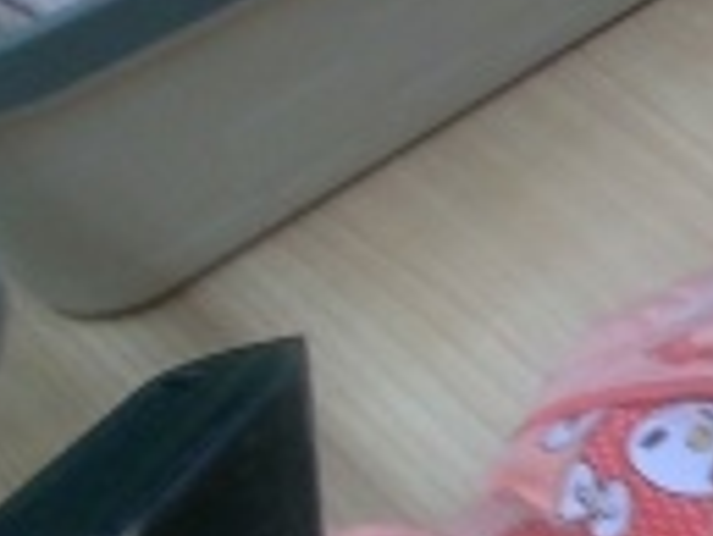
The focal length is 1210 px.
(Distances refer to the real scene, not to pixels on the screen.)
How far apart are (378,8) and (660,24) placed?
104 mm

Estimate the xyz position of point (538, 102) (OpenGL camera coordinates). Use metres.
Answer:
(0.055, 0.050, -0.364)

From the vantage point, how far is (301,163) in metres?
0.338

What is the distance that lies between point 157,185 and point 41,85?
44 mm

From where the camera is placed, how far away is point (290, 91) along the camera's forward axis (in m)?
0.323

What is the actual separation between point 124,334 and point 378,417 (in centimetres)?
7.8

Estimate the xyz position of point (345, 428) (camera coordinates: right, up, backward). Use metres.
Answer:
(-0.002, -0.039, -0.297)

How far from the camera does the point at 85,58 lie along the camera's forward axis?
28.4 cm

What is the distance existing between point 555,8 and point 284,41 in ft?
0.297

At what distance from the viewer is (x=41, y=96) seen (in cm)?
28.4

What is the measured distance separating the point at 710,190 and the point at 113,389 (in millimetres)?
164

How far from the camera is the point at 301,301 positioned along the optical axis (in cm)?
33.1

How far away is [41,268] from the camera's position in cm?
32.5

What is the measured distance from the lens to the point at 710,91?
0.351m

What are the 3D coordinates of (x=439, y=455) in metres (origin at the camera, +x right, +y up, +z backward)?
(0.020, -0.044, -0.284)

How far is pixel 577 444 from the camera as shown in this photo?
19.2 cm

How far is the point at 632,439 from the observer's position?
184mm

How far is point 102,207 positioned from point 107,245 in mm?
12
